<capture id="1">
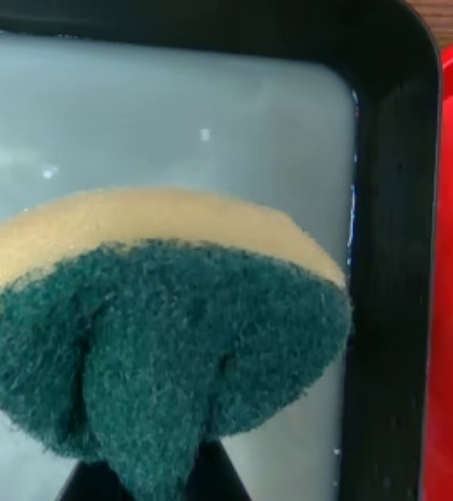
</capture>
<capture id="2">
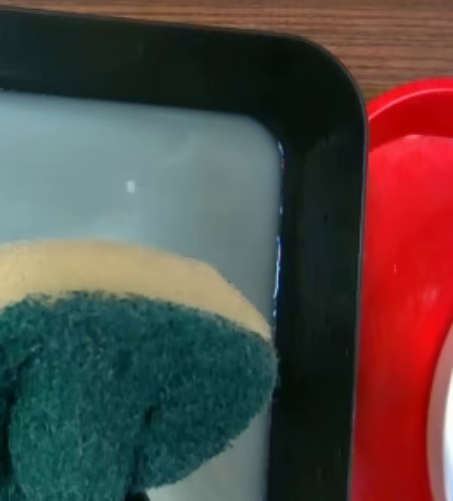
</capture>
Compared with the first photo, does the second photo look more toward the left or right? right
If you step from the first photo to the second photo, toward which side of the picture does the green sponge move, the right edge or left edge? left edge
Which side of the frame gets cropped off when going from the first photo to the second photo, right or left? left
